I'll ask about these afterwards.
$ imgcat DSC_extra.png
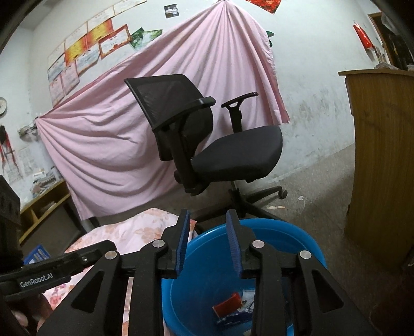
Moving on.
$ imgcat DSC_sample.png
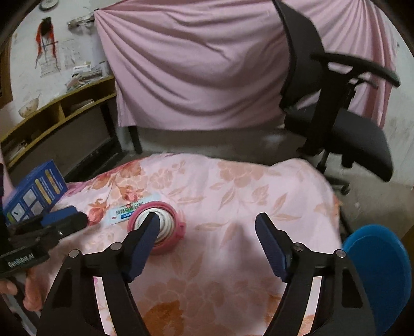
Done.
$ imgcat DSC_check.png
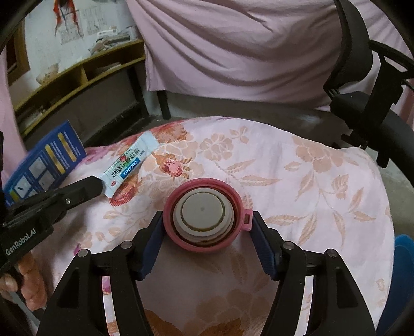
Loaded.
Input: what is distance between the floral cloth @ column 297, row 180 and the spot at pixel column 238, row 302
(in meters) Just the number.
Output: 0.107
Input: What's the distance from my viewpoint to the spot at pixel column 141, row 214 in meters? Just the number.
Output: 0.130
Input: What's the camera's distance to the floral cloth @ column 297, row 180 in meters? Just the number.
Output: 0.121
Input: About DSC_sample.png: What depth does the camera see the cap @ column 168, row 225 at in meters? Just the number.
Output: 0.147
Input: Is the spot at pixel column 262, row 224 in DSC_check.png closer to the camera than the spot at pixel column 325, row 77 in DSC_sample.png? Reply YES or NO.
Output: YES
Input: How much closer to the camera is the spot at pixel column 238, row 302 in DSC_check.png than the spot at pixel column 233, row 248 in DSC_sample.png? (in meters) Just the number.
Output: 0.057
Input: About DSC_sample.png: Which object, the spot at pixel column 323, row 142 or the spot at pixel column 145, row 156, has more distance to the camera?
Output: spot at pixel column 145, row 156
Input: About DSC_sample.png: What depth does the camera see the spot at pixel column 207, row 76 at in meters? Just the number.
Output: 0.748
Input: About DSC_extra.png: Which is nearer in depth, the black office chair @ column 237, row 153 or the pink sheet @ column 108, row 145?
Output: black office chair
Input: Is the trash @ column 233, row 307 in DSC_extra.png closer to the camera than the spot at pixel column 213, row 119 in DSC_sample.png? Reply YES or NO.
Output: YES
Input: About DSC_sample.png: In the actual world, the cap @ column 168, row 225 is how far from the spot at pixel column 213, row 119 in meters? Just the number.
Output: 0.836
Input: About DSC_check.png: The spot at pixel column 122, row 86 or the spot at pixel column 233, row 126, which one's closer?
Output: spot at pixel column 233, row 126
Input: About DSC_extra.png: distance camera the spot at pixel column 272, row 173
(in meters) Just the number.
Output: 1.170
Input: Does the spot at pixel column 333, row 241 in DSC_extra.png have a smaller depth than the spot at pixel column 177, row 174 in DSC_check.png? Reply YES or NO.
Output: NO
